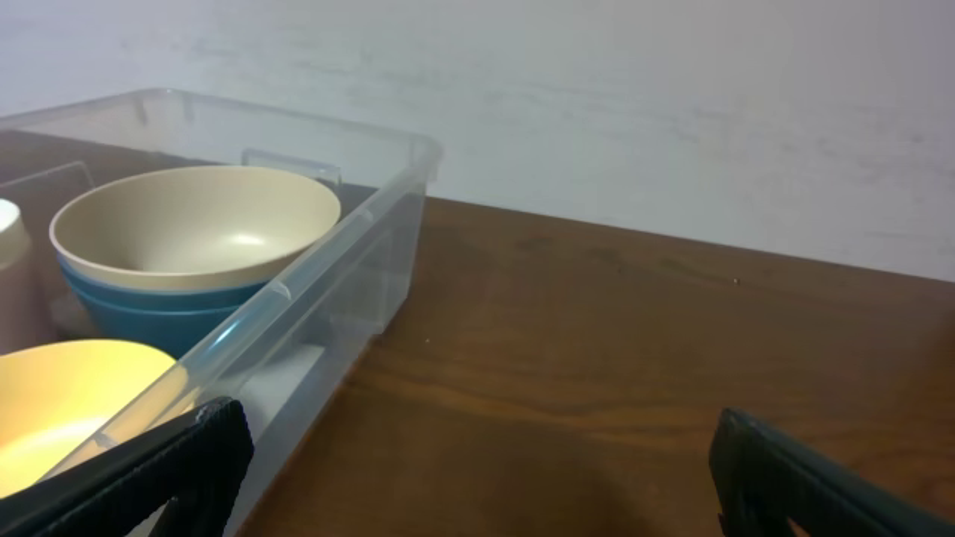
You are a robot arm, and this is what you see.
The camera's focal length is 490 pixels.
Q1. how far do the fingers have to go forward to get to the container at pixel column 276, row 355
Answer in centimeters.
A1. 10.4 cm from the fingertips.

Q2. how much to nudge the hand left or right for the container at pixel column 276, row 355
Answer in centimeters.
A2. Best guess: 8.7 cm to the left.

